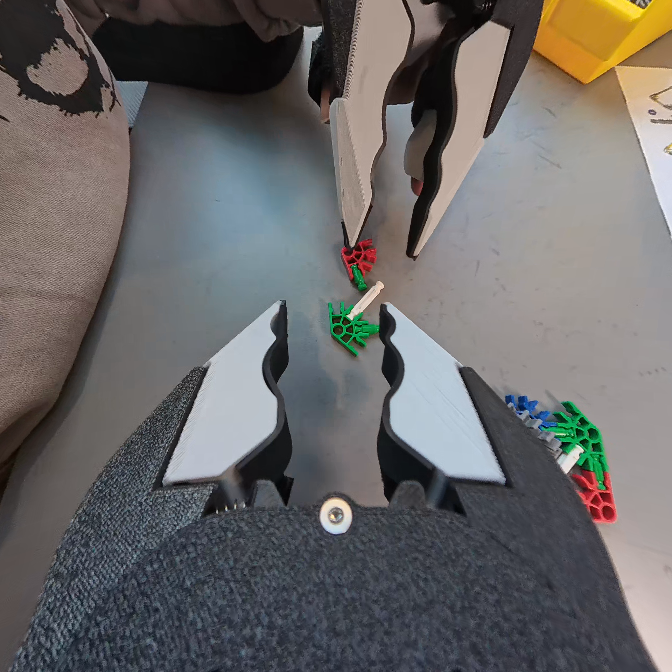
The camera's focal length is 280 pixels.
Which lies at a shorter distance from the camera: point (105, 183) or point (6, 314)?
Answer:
point (6, 314)
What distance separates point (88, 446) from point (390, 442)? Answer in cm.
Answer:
17.5 cm
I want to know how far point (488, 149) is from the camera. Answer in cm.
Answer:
22.8 cm
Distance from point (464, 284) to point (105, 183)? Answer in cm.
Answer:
24.7 cm
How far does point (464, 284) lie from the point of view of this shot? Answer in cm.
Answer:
19.1 cm
